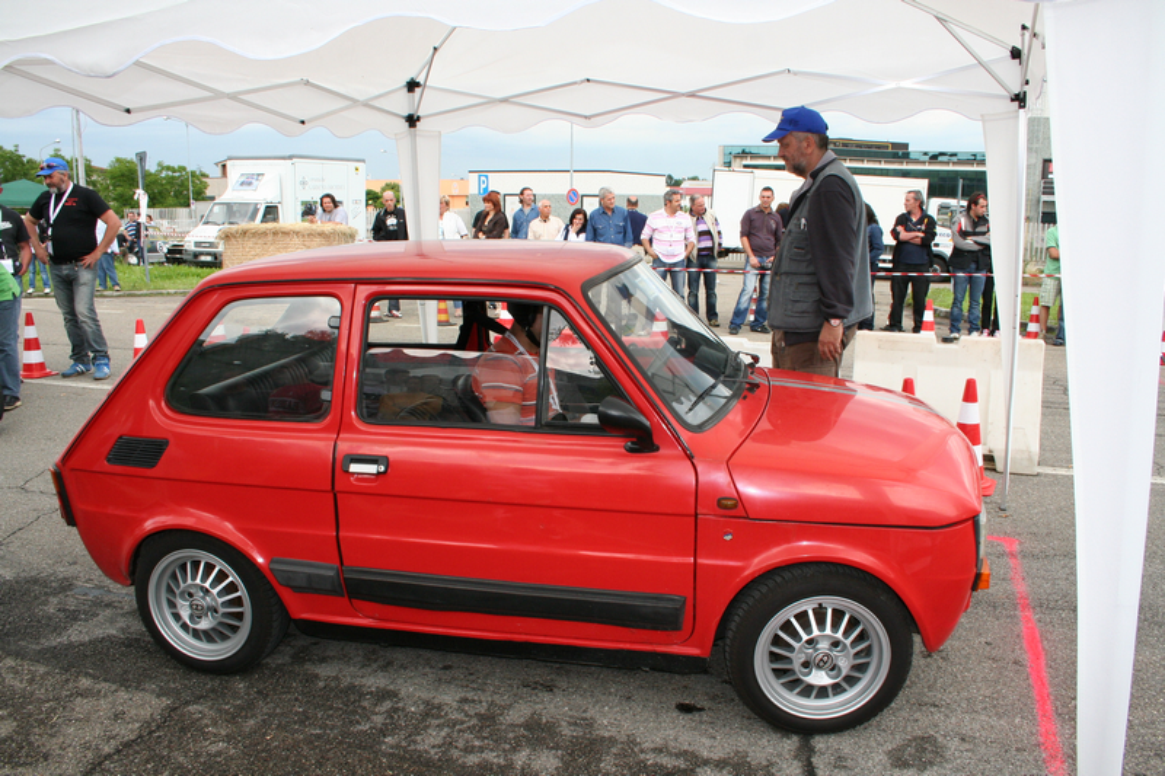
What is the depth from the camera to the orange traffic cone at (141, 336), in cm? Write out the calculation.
Edge pixels: (138, 318), (136, 358)
True size across the line of sight ≈ 38.6 cm
Size in the image = √((138 - 136)² + (358 - 318)²) = 40 px
Focal length ≈ 800 px
Depth = focal length · true size / size in the image = 800 · 38.6 / 40 = 772.0 cm
